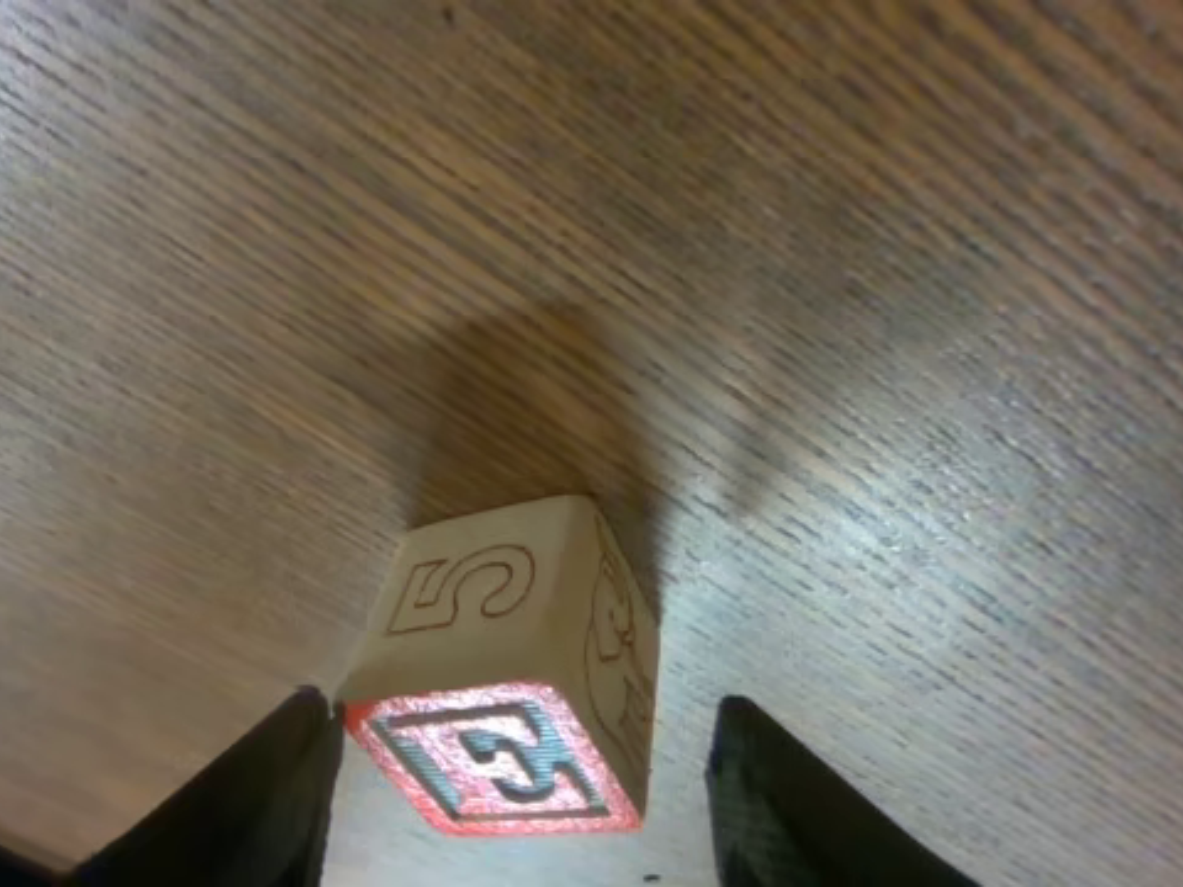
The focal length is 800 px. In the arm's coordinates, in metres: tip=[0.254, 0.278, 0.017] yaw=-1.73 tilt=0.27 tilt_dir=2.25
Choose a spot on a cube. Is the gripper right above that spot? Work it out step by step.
Cube: at (501, 686)
Spot straight below the gripper: (516, 734)
Offset right in the image ≈ 0.000 m
Offset up in the image ≈ 0.013 m
Image right, in the arm's axes = (cos(yaw), sin(yaw)) = (cos(-1.73), sin(-1.73)) = (-0.159, -0.987)
Image up, in the arm's axes = (-sin(yaw), cos(yaw)) = (0.987, -0.159)
Move = offset right × image right + offset up × image up = 0.000 × (-0.159, -0.987) + 0.013 × (0.987, -0.159) = (0.013, -0.002) m
Target = tip + move = (0.254, 0.278) + (0.013, -0.002) = (0.267, 0.276) m
Distance to move = √(0.013² + (-0.002)²) = 0.013 m
Lined up (within 0.02 m)? 0.013 < 0.02, so yes
